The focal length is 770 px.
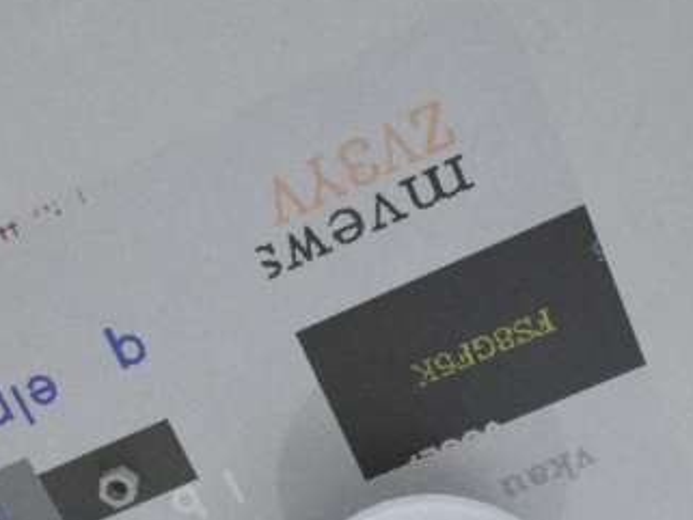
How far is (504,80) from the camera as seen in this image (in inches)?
10.70

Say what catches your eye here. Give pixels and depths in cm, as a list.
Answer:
- nut (111,493): 28.5 cm

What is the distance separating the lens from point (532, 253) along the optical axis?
0.28 m

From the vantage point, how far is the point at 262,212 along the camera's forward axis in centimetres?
27.5

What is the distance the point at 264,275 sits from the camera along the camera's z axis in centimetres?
27.8
